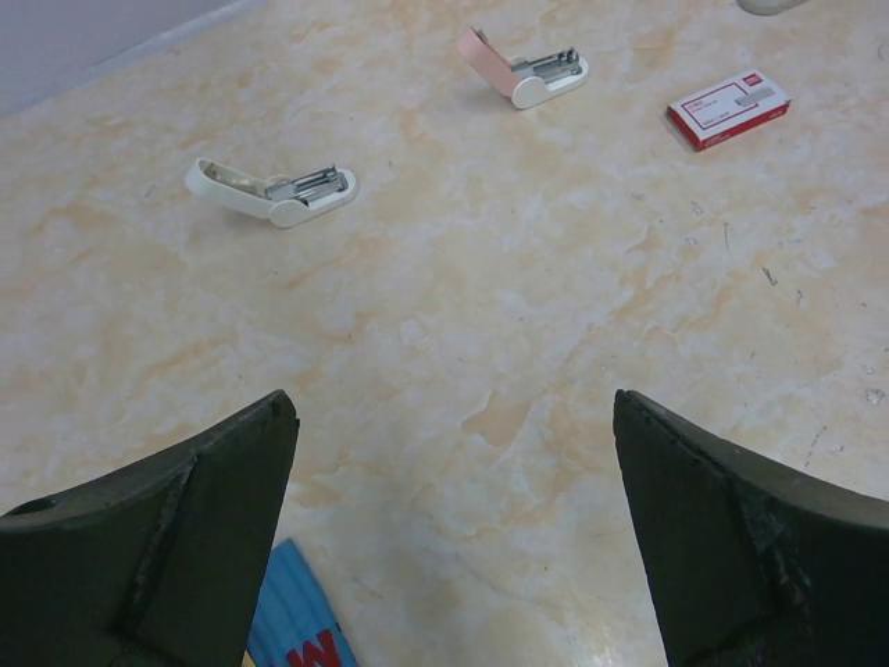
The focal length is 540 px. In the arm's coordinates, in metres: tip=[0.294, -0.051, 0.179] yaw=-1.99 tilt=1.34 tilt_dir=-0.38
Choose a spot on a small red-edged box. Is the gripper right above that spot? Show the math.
Small red-edged box: at (742, 103)
Spot straight below the gripper: (512, 504)
Offset right in the picture ≈ 0.168 m
Offset up in the picture ≈ 0.254 m
Picture right, in the arm's axes = (cos(yaw), sin(yaw)) = (cos(-1.99), sin(-1.99)) = (-0.407, -0.913)
Picture up, in the arm's axes = (-sin(yaw), cos(yaw)) = (0.913, -0.407)
Move = offset right × picture right + offset up × picture up = 0.168 × (-0.407, -0.913) + 0.254 × (0.913, -0.407) = (0.164, -0.257) m
New position = tip + move = (0.294, -0.051) + (0.164, -0.257) = (0.458, -0.308) m
Distance to move = √(0.164² + (-0.257)²) = 0.305 m
Lined up (within 0.02 m)? 0.305 ≥ 0.02, so no
